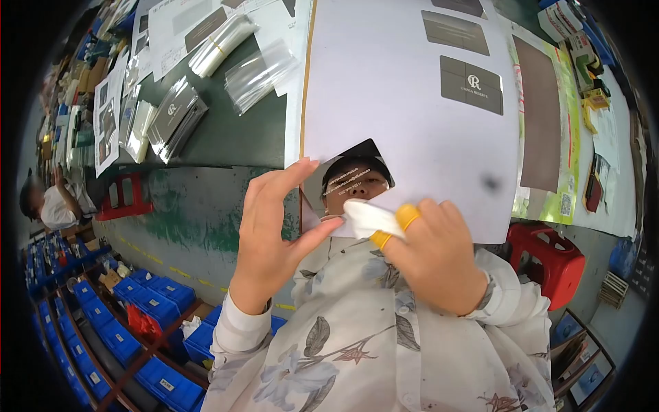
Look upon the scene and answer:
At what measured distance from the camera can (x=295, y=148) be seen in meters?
0.220

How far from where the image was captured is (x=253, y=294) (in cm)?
19.3

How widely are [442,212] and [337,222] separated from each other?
101mm

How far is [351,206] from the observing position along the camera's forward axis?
204 millimetres

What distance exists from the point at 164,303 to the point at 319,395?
4.617 feet

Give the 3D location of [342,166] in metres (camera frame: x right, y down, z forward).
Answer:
(0.008, -0.093, 0.433)

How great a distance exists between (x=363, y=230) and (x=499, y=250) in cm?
109.2

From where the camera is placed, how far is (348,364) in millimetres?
164

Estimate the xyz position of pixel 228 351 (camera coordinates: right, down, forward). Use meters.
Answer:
(-0.156, 0.201, 0.221)

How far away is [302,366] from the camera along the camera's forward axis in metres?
0.164

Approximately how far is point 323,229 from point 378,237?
53mm

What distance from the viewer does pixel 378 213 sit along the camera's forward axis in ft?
0.634

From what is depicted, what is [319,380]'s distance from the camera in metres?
0.150

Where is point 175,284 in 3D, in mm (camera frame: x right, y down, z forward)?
(-1289, 582, 1222)

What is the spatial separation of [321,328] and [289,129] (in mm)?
222

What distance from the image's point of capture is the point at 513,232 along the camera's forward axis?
813 mm

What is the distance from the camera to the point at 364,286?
1.003 feet
